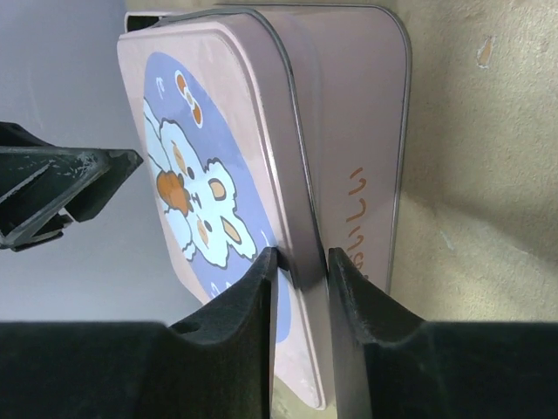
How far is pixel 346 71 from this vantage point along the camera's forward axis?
0.407 feet

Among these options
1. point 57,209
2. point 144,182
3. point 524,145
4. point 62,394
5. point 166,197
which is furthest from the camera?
point 144,182

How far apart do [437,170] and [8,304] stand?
57.6 centimetres

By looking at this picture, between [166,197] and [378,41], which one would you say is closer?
[378,41]

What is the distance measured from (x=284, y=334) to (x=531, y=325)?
13.8cm

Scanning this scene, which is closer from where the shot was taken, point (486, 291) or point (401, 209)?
point (486, 291)

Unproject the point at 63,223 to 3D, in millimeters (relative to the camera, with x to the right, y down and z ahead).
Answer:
(-174, 11, 319)

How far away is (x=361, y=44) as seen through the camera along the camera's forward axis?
12.6 centimetres

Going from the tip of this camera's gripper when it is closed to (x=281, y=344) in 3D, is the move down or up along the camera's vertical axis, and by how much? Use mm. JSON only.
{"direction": "down", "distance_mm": 43}

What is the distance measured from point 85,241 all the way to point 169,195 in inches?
14.94

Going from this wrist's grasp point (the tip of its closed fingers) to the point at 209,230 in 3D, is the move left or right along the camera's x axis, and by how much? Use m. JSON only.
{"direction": "left", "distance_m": 0.043}

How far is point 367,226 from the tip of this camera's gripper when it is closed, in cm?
3.1

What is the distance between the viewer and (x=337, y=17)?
0.125 meters

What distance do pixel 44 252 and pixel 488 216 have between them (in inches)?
21.53

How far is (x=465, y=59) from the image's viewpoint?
0.401 ft

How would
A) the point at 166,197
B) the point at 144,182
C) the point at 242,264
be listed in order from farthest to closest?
1. the point at 144,182
2. the point at 166,197
3. the point at 242,264

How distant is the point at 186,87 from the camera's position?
0.480ft

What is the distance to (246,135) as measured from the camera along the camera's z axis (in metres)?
0.122

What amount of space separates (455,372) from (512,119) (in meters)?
0.112

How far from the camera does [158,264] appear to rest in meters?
0.611

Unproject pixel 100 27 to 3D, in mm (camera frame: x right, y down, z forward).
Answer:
(-206, -211, 458)

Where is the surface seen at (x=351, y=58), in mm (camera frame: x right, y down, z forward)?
(24, -50, 124)

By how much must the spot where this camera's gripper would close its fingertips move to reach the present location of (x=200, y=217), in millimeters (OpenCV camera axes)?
(-49, -14, 42)

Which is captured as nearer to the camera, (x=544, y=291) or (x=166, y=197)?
(x=544, y=291)

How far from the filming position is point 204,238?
19.8cm

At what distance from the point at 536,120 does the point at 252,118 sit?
0.086m

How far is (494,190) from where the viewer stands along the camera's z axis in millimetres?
128
